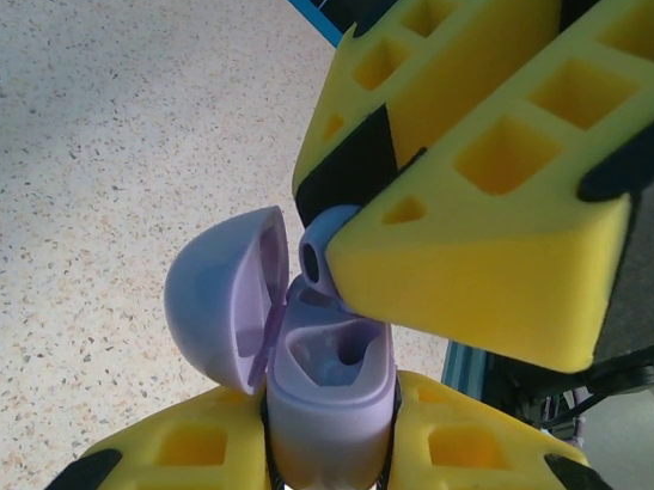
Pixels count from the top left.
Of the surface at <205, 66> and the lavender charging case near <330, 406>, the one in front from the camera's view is the lavender charging case near <330, 406>.
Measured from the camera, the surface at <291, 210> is 15 inches away.
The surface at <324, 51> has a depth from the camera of 22 inches.
